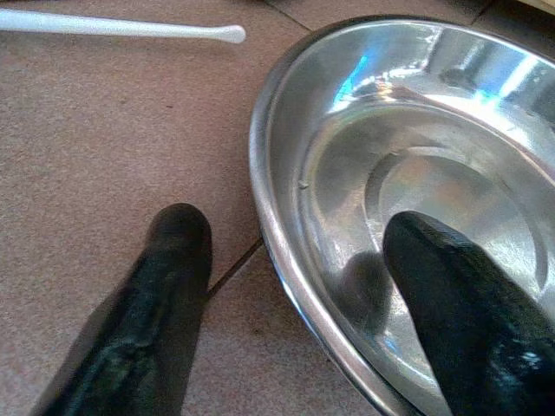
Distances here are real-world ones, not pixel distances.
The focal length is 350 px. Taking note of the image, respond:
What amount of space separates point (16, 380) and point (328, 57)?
5.29 inches

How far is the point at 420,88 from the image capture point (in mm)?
160

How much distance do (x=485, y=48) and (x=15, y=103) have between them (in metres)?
0.188

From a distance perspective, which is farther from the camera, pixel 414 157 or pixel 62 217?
pixel 414 157

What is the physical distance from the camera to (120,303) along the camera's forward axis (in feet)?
0.207

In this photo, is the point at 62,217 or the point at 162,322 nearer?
the point at 162,322

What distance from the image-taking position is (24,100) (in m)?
0.122

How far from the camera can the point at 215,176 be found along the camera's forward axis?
12.1cm

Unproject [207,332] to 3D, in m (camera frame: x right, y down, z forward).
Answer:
(-0.019, 0.034, 0.094)

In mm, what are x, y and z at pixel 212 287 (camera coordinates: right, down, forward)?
(-19, 23, 102)

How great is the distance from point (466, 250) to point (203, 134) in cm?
9.5

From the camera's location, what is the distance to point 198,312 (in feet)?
0.270

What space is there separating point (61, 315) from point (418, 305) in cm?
9.0

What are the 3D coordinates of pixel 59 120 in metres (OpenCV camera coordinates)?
(-0.076, -0.031, 0.121)

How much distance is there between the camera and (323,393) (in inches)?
3.63

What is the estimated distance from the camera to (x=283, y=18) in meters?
0.176

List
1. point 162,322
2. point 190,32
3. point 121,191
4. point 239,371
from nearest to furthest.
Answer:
point 162,322
point 239,371
point 121,191
point 190,32

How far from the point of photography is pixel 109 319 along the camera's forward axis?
0.061m

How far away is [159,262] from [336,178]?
0.251 ft

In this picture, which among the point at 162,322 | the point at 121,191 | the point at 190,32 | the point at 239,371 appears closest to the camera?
the point at 162,322

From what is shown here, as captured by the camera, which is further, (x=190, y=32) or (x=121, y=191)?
(x=190, y=32)

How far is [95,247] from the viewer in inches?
3.98

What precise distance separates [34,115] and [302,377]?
0.122m
